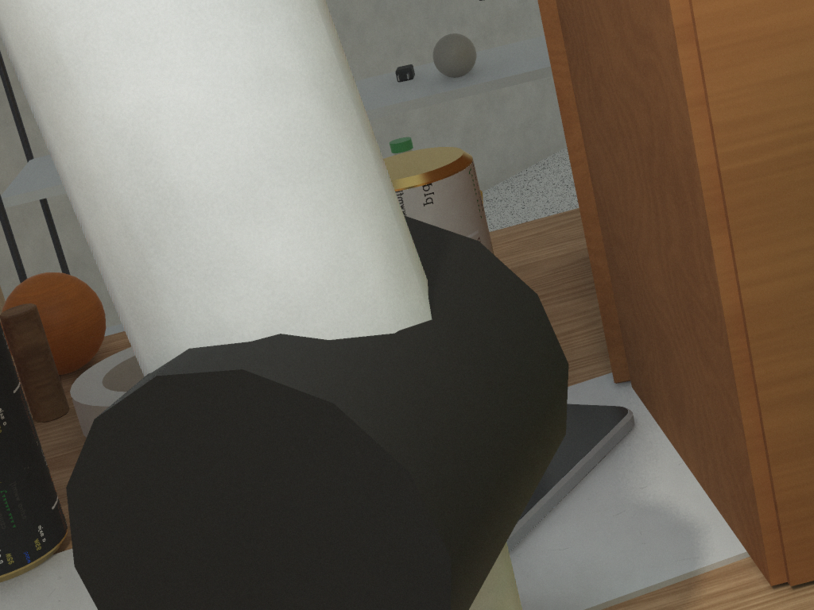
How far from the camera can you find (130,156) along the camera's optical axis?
1.204ft

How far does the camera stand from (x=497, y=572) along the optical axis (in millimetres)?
421

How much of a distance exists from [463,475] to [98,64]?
0.133 meters

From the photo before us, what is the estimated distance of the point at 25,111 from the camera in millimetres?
3468

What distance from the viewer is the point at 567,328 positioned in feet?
2.814

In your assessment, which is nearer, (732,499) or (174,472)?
(174,472)

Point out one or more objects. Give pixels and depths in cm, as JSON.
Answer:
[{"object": "cylinder", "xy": [34, 362], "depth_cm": 89.7}]

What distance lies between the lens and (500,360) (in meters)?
0.415

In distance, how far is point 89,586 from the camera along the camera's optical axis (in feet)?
1.312

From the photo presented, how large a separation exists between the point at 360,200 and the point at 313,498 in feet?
0.251

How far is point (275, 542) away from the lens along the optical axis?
14.71 inches

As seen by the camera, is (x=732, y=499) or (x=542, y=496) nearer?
(x=732, y=499)

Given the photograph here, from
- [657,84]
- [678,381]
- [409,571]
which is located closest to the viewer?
[409,571]

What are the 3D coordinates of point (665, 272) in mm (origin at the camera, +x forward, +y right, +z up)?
(598, 102, 13)

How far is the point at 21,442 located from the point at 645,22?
1.151ft

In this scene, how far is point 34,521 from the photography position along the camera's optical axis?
70.4 cm

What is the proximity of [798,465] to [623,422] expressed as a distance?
0.167 m

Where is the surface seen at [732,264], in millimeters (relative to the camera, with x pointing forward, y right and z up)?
(513, 110, 14)
